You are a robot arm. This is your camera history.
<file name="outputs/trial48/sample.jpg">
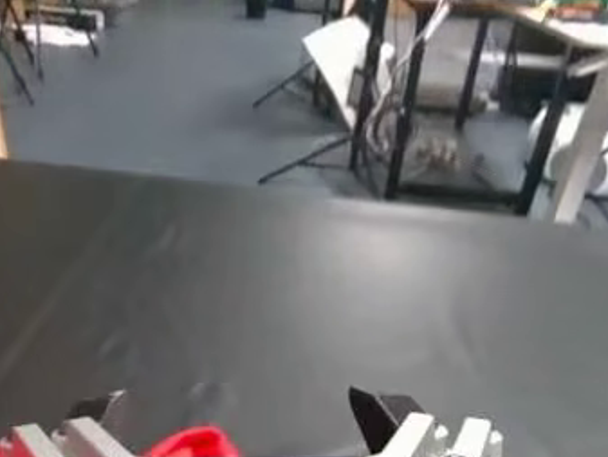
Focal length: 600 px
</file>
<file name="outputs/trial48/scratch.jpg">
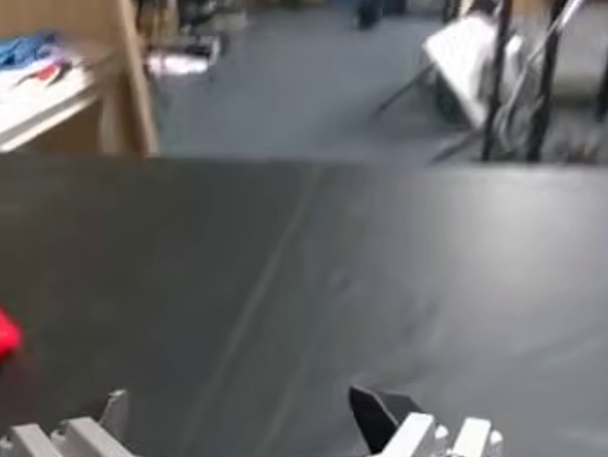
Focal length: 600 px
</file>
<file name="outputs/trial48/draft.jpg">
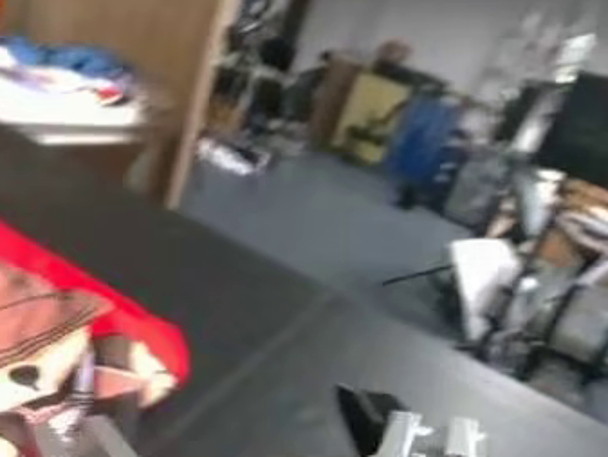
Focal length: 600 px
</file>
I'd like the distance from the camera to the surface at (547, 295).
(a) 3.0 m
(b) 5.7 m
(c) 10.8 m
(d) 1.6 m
a
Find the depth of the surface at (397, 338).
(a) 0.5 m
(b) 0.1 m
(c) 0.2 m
a
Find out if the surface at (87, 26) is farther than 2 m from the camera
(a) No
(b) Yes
a
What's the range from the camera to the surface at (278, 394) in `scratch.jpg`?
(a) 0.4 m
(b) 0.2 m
a
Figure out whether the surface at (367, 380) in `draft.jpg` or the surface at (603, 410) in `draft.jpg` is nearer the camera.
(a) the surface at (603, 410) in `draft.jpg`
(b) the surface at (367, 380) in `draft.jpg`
b
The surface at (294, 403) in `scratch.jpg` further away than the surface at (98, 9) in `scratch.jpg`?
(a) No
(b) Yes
a
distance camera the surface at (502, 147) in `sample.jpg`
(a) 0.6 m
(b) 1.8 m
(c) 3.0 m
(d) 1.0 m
c
